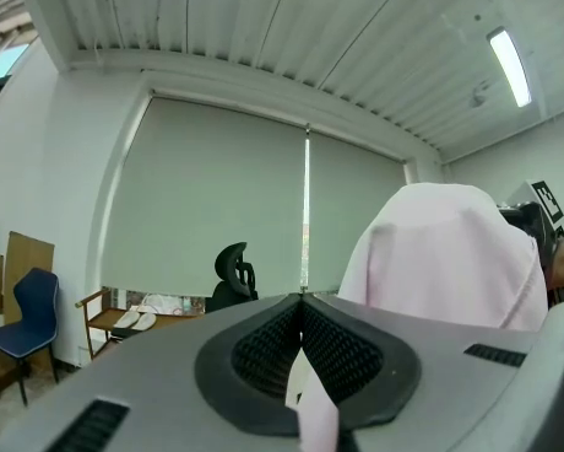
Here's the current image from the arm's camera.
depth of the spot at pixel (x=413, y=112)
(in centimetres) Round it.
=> Looks like 185 centimetres.
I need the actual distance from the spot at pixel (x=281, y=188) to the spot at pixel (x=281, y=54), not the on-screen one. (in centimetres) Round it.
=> roughly 137 centimetres
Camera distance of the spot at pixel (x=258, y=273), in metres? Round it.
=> It's 1.65 metres away.
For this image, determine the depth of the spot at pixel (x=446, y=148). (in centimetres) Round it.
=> Looks like 246 centimetres.
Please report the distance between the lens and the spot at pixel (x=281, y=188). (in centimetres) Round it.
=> 182 centimetres, roughly.
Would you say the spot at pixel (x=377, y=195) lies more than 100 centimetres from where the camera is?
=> Yes
